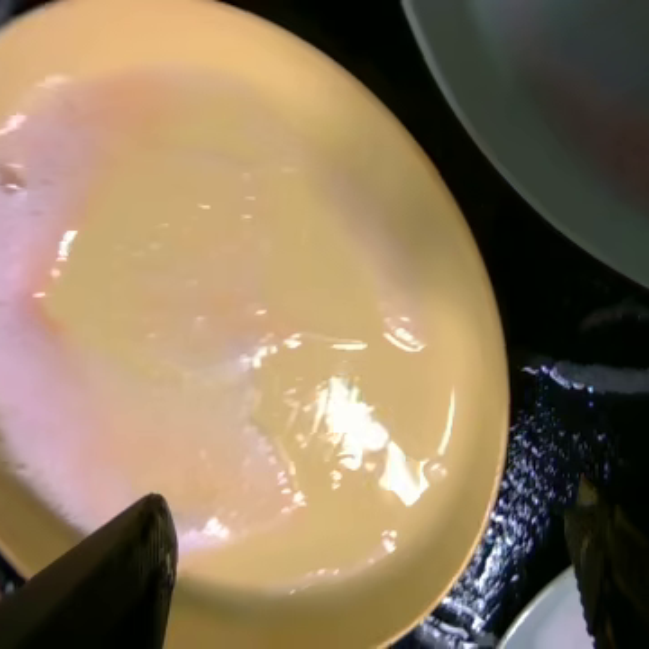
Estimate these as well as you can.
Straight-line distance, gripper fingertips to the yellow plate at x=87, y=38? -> 12.6 centimeters.
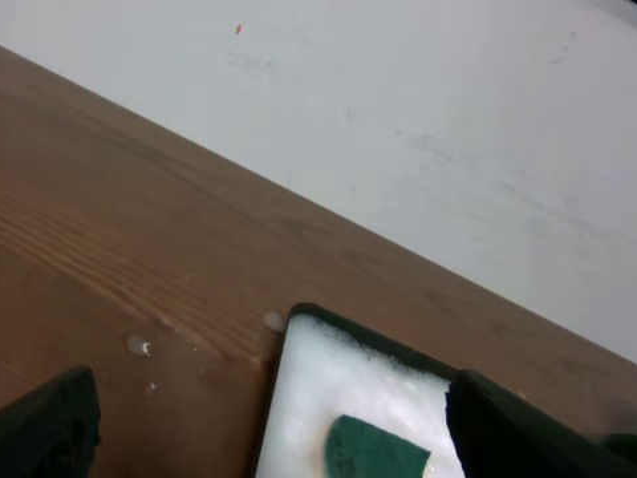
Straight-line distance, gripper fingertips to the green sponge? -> 20.7 centimeters.
